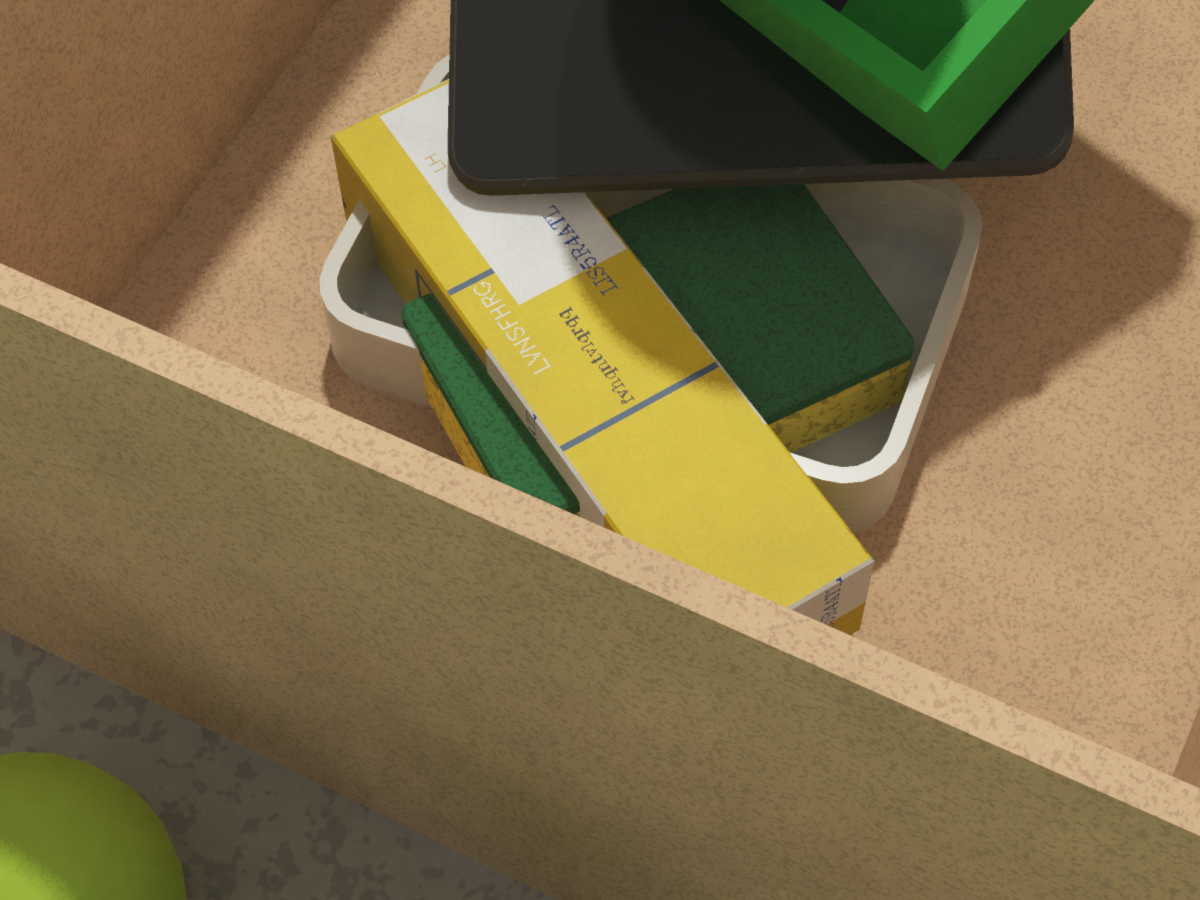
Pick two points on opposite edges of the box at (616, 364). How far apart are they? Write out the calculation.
Physical span ≈ 4.5 cm
Edge pixels: (531, 432), (680, 315)
Apparent span = √((680 − 531)² + (432 − 315)²) = 189 px
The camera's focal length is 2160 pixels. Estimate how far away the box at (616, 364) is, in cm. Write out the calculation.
Distance from the camera = focal length × physical span / apparent span = 2160 × 4.5 / 189 = 51.4 cm
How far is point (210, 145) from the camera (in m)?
0.572
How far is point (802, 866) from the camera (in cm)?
39.0
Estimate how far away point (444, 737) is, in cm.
42.6
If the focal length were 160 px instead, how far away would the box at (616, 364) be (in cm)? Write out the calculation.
Distance from the camera = focal length × physical span / apparent span = 160 × 4.5 / 189 = 3.8 cm
